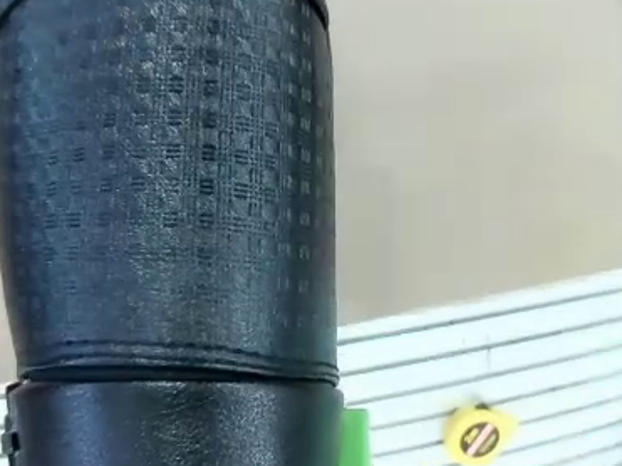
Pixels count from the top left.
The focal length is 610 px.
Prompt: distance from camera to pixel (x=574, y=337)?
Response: 53.5 cm

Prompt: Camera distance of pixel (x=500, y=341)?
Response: 52.7 cm

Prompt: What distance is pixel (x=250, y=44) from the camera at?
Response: 9.5 cm

